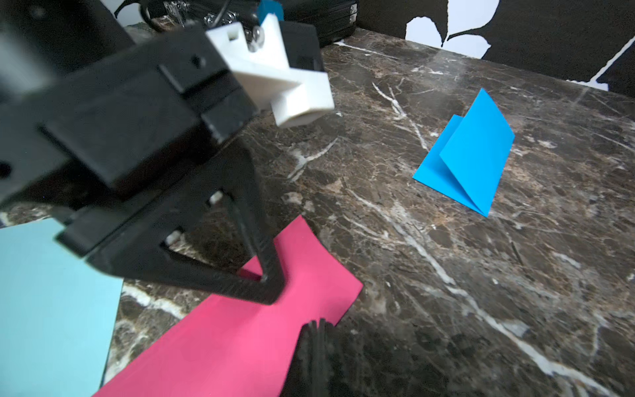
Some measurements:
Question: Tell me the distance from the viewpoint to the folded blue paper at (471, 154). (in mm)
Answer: 178 mm.

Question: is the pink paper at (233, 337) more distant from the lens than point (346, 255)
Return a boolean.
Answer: False

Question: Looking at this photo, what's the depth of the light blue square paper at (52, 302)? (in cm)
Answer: 12.9 cm.

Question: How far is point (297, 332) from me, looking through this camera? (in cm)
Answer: 12.0 cm.

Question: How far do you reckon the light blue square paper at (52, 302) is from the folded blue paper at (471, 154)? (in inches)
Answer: 11.7 in.

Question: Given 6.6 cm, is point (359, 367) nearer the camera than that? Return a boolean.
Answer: False

